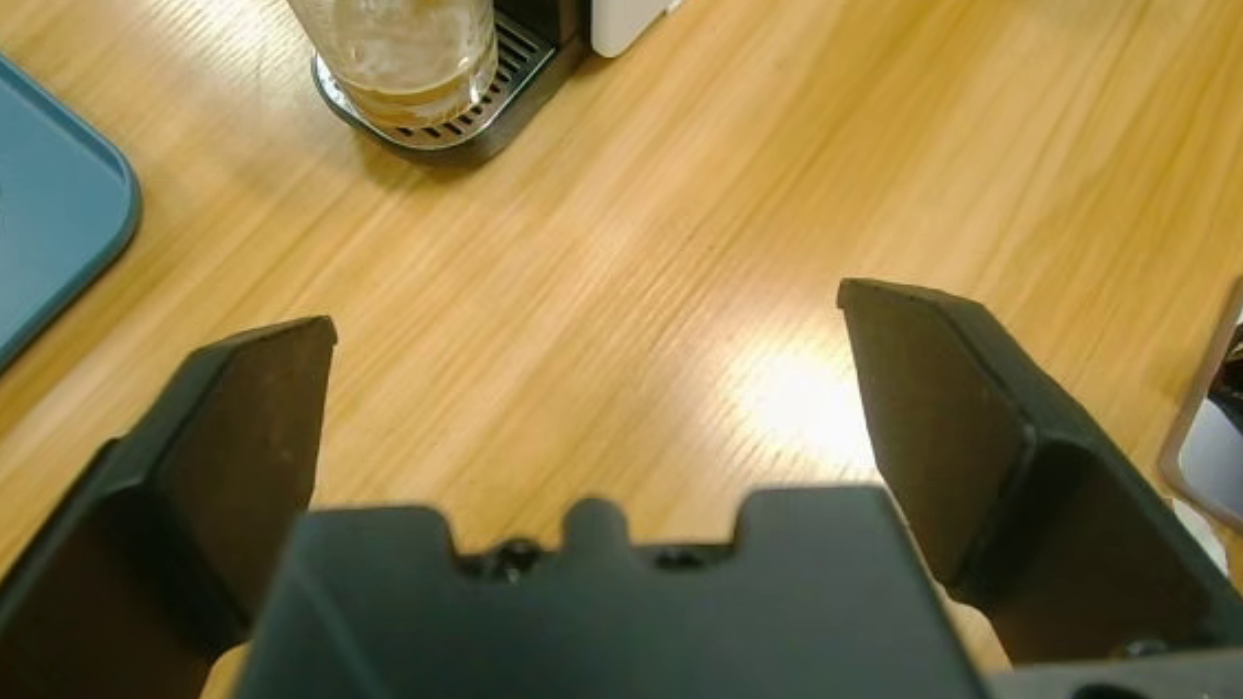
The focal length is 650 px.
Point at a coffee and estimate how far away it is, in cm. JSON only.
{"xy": [404, 69], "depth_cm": 22.4}
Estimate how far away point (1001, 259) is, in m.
0.271
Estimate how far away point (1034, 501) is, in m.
0.075
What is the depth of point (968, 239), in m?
0.274
